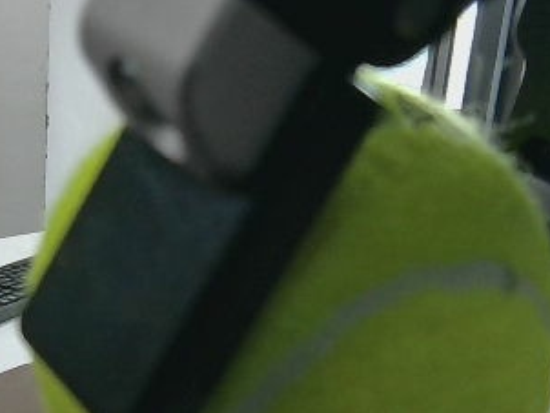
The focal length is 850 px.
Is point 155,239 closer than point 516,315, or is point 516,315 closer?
point 155,239

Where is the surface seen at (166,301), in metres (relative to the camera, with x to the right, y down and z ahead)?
(-0.012, 0.011, 0.094)

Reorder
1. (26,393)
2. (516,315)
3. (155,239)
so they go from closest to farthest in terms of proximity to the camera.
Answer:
(155,239), (516,315), (26,393)

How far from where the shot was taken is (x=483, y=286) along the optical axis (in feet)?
0.382

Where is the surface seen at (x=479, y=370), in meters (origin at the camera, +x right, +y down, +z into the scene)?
(0.028, 0.023, 0.116)

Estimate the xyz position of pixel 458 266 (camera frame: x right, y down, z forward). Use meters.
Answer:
(0.024, 0.008, 0.113)

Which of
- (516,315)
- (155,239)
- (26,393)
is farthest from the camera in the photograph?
(26,393)

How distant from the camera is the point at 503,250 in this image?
0.387 feet

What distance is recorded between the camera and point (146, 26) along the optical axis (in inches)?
3.55

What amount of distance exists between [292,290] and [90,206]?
0.089 ft

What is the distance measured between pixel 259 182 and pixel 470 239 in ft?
0.120

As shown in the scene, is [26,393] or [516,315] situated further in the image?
[26,393]

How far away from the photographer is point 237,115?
89 mm

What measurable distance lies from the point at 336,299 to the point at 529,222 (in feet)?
0.109

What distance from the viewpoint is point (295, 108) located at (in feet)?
0.298

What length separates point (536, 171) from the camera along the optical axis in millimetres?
171

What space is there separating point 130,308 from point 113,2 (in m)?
0.034

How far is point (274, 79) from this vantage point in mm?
89

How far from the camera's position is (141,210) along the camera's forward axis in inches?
3.89

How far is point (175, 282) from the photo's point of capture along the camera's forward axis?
0.308 feet

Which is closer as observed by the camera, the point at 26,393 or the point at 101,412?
the point at 101,412
